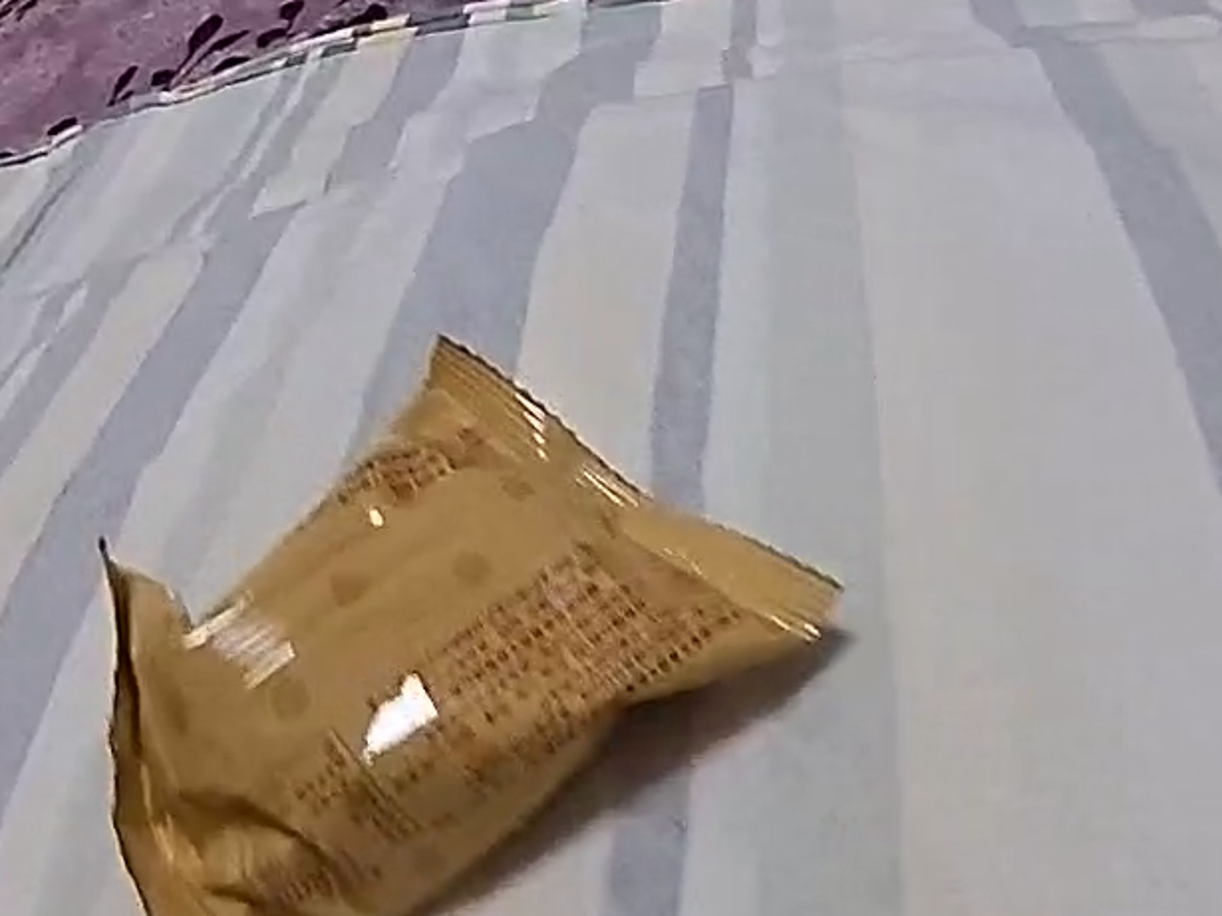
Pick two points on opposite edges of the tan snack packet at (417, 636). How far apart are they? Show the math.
Real size ~ 9.3 cm
Opposite edges: (122, 844), (632, 486)
Size in pixels = sqrt((632 - 122)**2 + (844 - 486)**2) = 623 px
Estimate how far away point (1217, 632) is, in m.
0.165
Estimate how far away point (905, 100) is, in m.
0.289
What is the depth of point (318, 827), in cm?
15.4
